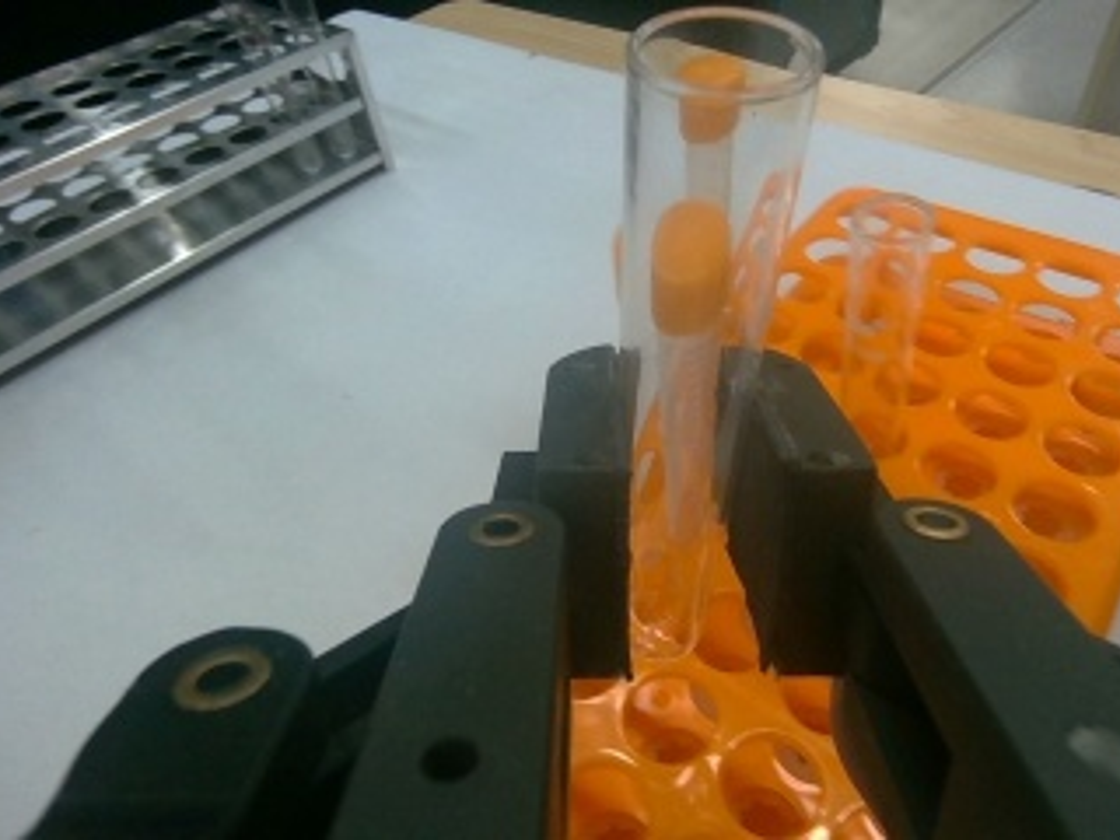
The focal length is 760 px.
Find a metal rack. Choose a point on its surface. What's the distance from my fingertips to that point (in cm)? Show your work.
Where the fingertips would meet: at (678, 464), depth ≈ 11.2 cm
Metal rack: at (64, 187), depth ≈ 32.5 cm
Ahead = object depth - fingertip depth = 32.5 - 11.2 = 21.3 cm
Right of the fingertips ≈ -24.7 cm
Down from the fingertips ≈ -10.7 cm
Total distance = √(ahead² + right² + down²) = √(21.3² + (-24.7)² + (-10.7)²) = 34.3 cm
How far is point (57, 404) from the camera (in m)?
0.304
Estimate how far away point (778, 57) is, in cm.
7.2
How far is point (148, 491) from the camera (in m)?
0.268
